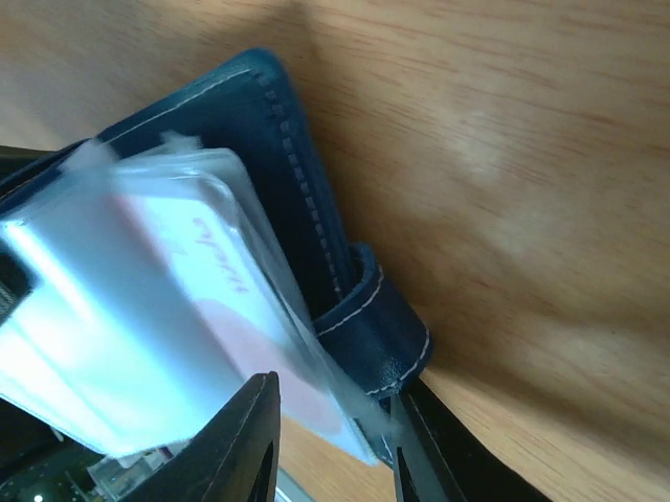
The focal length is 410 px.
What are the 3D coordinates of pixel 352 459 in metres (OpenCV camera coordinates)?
(0.008, 0.084, 0.162)

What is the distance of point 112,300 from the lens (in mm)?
97

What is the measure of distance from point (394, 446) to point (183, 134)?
0.267 ft

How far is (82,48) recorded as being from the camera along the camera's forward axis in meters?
0.139

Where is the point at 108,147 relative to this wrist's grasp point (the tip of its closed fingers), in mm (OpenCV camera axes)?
(-55, -58, 4)

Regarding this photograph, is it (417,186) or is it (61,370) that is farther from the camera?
(61,370)

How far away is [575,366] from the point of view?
2.81 inches

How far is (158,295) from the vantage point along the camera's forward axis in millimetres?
100

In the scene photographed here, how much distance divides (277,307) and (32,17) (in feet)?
0.518

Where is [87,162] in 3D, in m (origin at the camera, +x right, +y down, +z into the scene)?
(-0.058, -0.020, 0.096)

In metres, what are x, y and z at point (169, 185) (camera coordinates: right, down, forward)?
(-0.031, -0.012, 0.078)

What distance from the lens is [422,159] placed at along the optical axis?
71 millimetres

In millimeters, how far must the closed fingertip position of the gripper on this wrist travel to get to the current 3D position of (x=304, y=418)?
21

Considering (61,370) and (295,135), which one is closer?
(295,135)

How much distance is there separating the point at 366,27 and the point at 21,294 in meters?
0.100

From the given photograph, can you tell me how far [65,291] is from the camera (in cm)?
9.7

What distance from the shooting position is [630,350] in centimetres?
6.3

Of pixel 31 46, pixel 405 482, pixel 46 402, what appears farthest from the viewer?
pixel 31 46

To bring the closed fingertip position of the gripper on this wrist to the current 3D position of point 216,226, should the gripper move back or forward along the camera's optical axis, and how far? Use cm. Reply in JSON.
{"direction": "back", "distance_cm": 2.0}

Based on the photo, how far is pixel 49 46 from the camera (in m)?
0.157

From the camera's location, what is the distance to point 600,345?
66mm

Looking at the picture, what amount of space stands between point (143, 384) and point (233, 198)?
0.236ft

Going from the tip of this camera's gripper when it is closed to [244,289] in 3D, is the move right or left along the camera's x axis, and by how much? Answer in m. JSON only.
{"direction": "left", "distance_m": 0.019}

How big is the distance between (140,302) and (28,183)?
3.9cm

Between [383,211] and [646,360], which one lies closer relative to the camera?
[646,360]

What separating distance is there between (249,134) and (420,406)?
58 millimetres

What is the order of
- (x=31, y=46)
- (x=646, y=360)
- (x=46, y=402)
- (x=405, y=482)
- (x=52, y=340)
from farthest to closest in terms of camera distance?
1. (x=31, y=46)
2. (x=46, y=402)
3. (x=52, y=340)
4. (x=405, y=482)
5. (x=646, y=360)
